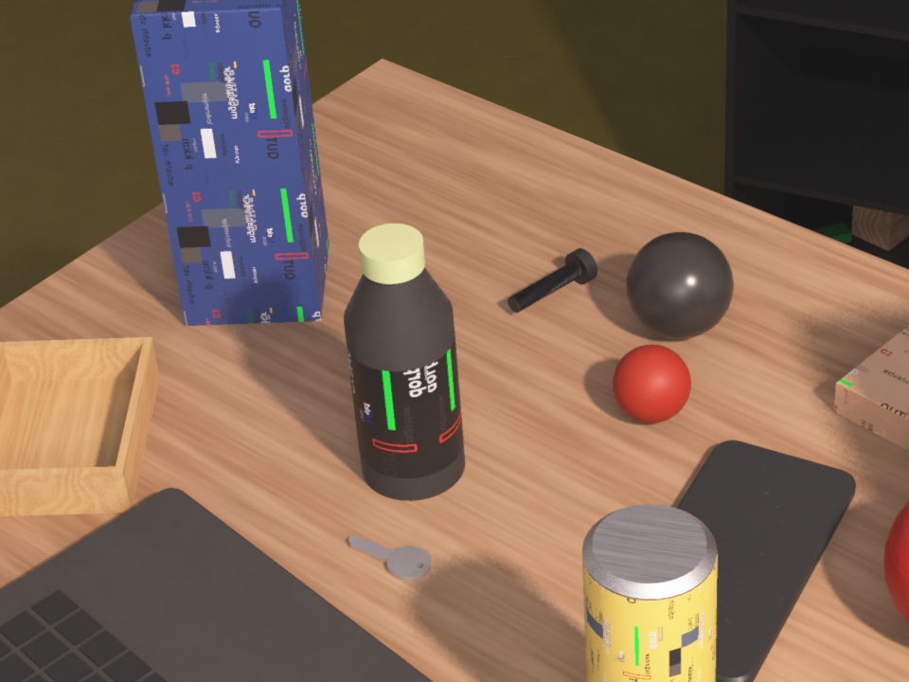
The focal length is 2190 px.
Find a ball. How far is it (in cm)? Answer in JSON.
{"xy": [651, 384], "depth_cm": 109.4}
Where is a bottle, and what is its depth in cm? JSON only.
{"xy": [403, 369], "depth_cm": 103.4}
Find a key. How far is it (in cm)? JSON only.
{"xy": [398, 559], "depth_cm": 104.9}
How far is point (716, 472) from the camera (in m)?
1.076
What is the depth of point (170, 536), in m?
1.059
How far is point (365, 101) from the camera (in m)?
1.376
